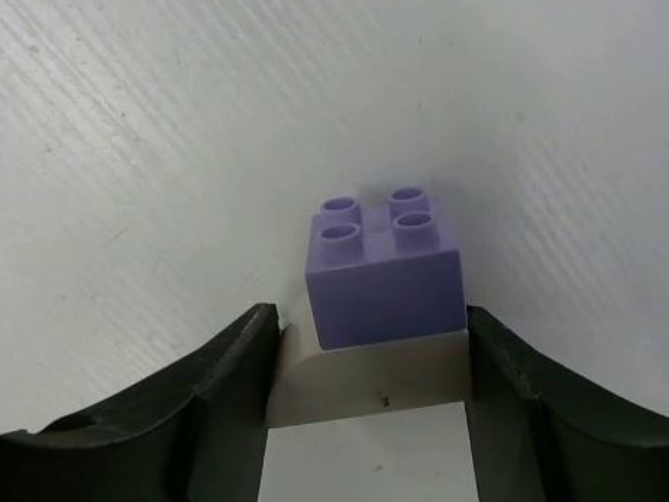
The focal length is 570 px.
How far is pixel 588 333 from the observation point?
150 millimetres

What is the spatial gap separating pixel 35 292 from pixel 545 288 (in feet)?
0.463

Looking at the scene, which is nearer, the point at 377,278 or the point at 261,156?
the point at 377,278

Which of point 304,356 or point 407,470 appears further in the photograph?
point 407,470

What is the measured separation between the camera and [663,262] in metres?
0.141

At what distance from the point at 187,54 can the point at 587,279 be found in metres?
0.115

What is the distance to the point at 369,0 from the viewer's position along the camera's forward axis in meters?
0.128

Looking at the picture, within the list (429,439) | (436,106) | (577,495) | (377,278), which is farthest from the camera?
(429,439)

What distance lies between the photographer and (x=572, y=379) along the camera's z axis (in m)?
0.091

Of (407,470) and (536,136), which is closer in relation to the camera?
(536,136)

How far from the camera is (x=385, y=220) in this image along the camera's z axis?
12.8cm

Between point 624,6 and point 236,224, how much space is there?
106mm

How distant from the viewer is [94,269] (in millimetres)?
161

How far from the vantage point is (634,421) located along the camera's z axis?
0.232ft

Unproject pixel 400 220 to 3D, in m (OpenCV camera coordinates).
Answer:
(0.014, -0.006, 0.120)

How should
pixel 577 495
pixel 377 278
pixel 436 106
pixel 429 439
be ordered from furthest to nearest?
pixel 429 439, pixel 436 106, pixel 377 278, pixel 577 495

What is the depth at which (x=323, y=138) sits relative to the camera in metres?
0.141

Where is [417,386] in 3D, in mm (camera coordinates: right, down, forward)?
(18, 29, 124)

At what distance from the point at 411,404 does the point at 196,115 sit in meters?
0.086

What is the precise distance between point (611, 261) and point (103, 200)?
5.25 inches

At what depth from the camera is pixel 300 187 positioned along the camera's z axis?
14.6 centimetres

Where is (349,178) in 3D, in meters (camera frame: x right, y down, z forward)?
(0.004, -0.018, 0.143)

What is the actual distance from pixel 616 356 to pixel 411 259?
0.253ft
